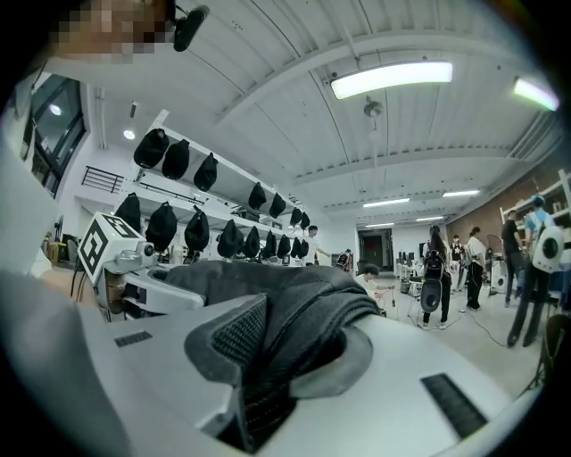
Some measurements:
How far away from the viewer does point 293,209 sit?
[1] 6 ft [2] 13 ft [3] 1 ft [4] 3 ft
[1]
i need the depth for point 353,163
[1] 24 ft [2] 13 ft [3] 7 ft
[3]
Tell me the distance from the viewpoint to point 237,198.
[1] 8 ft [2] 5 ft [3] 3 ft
[2]
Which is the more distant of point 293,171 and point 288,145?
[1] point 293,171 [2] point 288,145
[1]
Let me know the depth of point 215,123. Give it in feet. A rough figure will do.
5 ft
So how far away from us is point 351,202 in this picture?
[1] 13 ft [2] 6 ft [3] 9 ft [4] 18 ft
[1]
